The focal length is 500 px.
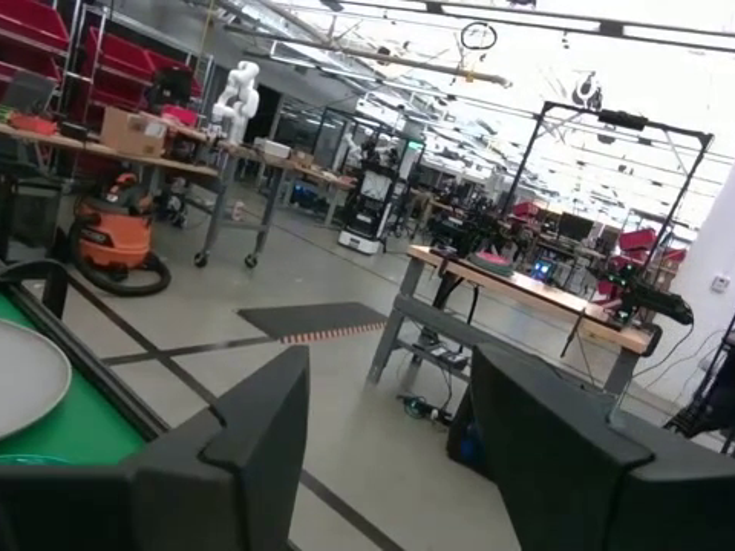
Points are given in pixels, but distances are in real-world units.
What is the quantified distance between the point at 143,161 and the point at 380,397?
1.99 m

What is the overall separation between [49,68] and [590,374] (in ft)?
13.51

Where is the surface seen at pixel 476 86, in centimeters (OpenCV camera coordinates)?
(110.6, -192.4, 512.2)

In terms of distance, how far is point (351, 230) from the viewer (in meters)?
5.74

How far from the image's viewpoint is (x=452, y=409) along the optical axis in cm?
270.6

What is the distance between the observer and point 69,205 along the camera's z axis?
311.3 centimetres

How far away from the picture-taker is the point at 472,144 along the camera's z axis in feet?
17.18

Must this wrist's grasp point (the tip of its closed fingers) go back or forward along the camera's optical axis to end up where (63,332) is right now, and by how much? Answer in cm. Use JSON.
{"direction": "forward", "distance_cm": 46.8}

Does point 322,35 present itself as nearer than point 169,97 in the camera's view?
No

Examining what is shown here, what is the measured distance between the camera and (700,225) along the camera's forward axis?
4244 millimetres

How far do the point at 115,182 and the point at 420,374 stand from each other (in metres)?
2.20

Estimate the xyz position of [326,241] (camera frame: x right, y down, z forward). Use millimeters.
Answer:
(-486, -407, 5872)

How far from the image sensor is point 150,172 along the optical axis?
319.0cm

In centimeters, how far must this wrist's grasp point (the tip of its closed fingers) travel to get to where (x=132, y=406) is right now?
47.5

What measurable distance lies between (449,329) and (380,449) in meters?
0.70

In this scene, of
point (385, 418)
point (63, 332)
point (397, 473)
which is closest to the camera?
point (63, 332)

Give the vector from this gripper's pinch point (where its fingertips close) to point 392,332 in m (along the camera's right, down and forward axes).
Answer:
(0.130, 0.296, 2.635)

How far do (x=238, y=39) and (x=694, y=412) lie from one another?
519.8cm

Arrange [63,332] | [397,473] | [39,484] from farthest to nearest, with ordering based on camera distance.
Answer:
[397,473] > [63,332] > [39,484]

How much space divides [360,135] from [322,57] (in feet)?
3.04

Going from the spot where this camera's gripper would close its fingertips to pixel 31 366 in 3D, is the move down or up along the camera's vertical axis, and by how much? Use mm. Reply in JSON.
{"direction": "down", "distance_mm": 77}

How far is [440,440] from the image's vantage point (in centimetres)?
242.4

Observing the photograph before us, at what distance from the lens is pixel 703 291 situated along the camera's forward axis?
416.2 cm

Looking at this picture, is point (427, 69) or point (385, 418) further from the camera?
point (427, 69)

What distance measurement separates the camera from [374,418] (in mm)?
2399

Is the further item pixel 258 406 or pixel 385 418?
pixel 385 418

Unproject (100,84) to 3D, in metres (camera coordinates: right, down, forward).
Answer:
(-2.065, -1.474, 3.715)
